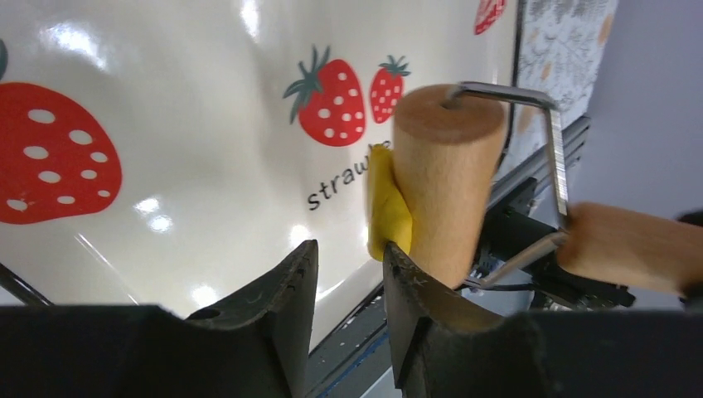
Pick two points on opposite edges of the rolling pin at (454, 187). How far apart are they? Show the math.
Real size ≈ 3.7 cm
Opposite edges: (394, 171), (488, 196)
Apparent size = sqrt((488 - 394)^2 + (196 - 171)^2) = 97 px
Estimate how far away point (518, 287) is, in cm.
40.5
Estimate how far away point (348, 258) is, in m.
0.268
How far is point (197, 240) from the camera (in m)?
0.176
